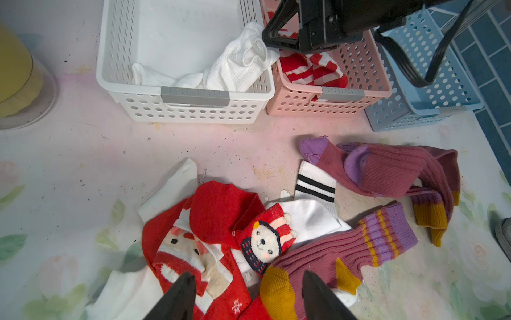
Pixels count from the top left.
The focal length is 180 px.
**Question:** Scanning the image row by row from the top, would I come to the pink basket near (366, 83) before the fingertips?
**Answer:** yes

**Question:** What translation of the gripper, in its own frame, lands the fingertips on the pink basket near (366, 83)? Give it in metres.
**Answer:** right: 0.227 metres, up: 0.073 metres, forward: 0.318 metres

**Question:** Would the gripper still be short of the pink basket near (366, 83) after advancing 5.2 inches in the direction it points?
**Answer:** yes

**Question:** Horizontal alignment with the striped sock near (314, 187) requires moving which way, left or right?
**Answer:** right

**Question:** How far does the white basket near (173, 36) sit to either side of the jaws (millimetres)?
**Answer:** left: 141 millimetres

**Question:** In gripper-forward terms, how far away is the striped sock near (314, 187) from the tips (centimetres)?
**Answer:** approximately 20.5 centimetres

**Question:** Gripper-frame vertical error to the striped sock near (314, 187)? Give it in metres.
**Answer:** down: 0.077 metres

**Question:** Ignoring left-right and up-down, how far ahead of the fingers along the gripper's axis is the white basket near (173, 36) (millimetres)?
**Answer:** approximately 338 millimetres

